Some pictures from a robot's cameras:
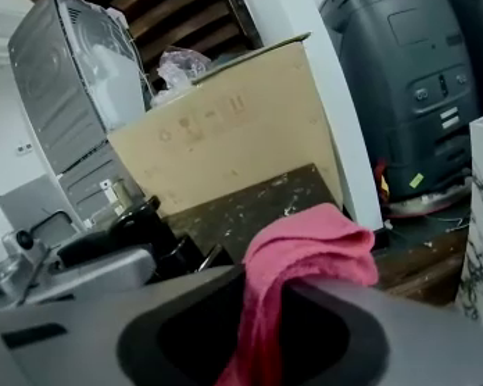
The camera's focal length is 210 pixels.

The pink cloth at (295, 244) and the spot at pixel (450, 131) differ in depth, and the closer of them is the pink cloth at (295, 244).
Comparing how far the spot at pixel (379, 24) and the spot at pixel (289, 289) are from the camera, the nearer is the spot at pixel (289, 289).
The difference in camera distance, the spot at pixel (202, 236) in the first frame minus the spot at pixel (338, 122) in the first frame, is -18.8 cm.
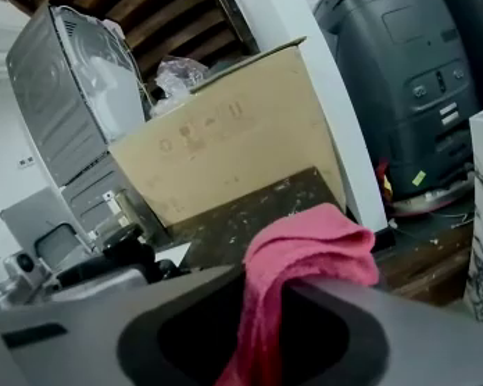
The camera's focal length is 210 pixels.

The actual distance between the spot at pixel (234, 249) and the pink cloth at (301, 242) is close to 24.4 cm.
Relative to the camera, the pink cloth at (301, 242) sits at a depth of 10.3 cm.
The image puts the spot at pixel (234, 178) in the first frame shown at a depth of 49.9 cm.
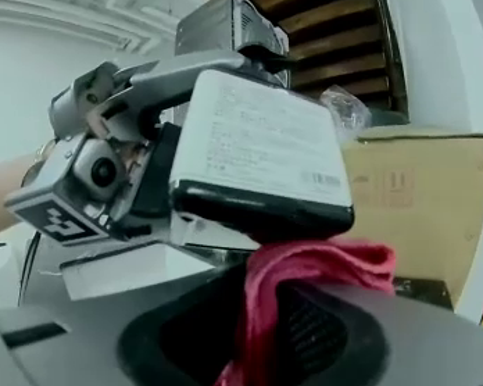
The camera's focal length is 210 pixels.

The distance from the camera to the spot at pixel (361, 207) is 34.7 cm.
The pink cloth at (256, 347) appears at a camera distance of 10.2 cm.
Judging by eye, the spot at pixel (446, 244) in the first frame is 58.6 cm from the camera.
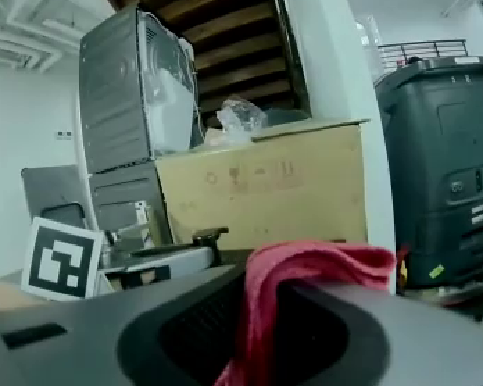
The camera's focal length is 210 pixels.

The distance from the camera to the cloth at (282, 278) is 10.0 cm.
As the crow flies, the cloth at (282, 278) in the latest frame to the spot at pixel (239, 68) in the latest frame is 222.5 cm.
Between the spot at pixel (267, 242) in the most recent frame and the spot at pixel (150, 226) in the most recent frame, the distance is 31.3 cm.
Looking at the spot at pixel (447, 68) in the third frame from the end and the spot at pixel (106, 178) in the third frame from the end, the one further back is the spot at pixel (106, 178) in the third frame from the end.
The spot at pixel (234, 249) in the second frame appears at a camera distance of 33.4 cm.
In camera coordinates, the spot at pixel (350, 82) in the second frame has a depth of 69.9 cm.
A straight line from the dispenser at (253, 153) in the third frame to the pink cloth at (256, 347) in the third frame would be 10.2 cm long.
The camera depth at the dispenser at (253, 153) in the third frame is 7.5 cm.
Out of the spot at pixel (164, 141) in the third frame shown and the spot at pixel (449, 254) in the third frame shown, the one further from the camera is the spot at pixel (449, 254) in the third frame shown.
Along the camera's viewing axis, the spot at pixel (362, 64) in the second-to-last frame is 148.0 cm out.
